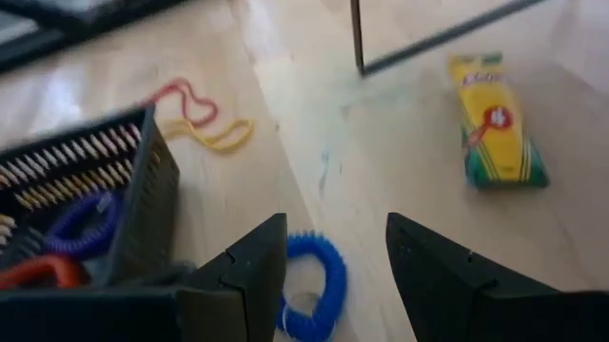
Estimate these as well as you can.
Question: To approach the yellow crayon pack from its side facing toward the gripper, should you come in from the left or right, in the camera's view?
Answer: Left.

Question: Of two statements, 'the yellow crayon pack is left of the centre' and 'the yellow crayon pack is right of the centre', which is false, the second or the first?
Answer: The first.

